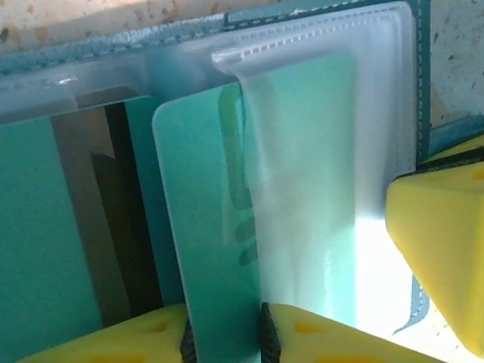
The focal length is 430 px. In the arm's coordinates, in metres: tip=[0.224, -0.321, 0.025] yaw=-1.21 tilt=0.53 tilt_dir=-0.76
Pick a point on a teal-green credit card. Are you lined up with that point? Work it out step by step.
Teal-green credit card: pixel (213, 235)
Where the gripper would land: (231, 325)
Gap right in the picture ≈ -0.006 m
Gap up in the picture ≈ 0.024 m
Picture right, in the arm's axes = (cos(yaw), sin(yaw)) = (cos(-1.21), sin(-1.21)) = (0.353, -0.936)
Picture up, in the arm's axes = (-sin(yaw), cos(yaw)) = (0.936, 0.353)
Move = gap right * picture right + gap up * picture up = -0.006 * (0.353, -0.936) + 0.024 * (0.936, 0.353) = (0.020, 0.014) m
New position = tip + move = (0.224, -0.321) + (0.020, 0.014) = (0.244, -0.307) m
Distance to move = sqrt(0.020^2 + 0.014^2) = 0.024 m
Lined up (within 0.02 m)? 0.024 >= 0.02, so no
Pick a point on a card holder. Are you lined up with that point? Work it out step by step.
Card holder: pixel (335, 3)
Where the gripper would land: (231, 325)
Gap right in the picture ≈ 0.032 m
Gap up in the picture ≈ 0.068 m
Picture right, in the arm's axes = (cos(yaw), sin(yaw)) = (cos(-1.21), sin(-1.21)) = (0.353, -0.936)
Picture up, in the arm's axes = (-sin(yaw), cos(yaw)) = (0.936, 0.353)
Move = gap right * picture right + gap up * picture up = 0.032 * (0.353, -0.936) + 0.068 * (0.936, 0.353) = (0.075, -0.006) m
New position = tip + move = (0.224, -0.321) + (0.075, -0.006) = (0.299, -0.327) m
Distance to move = sqrt(0.075^2 + (-0.006)^2) = 0.075 m
Lined up (within 0.02 m)? 0.075 >= 0.02, so no
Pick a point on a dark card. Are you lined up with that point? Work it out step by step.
Dark card: pixel (109, 223)
Where the gripper would land: (231, 325)
Gap right in the picture ≈ -0.023 m
Gap up in the picture ≈ 0.026 m
Picture right, in the arm's axes = (cos(yaw), sin(yaw)) = (cos(-1.21), sin(-1.21)) = (0.353, -0.936)
Picture up, in the arm's axes = (-sin(yaw), cos(yaw)) = (0.936, 0.353)
Move = gap right * picture right + gap up * picture up = -0.023 * (0.353, -0.936) + 0.026 * (0.936, 0.353) = (0.016, 0.031) m
New position = tip + move = (0.224, -0.321) + (0.016, 0.031) = (0.240, -0.290) m
Distance to move = sqrt(0.016^2 + 0.031^2) = 0.035 m
Lined up (within 0.02 m)? 0.035 >= 0.02, so no
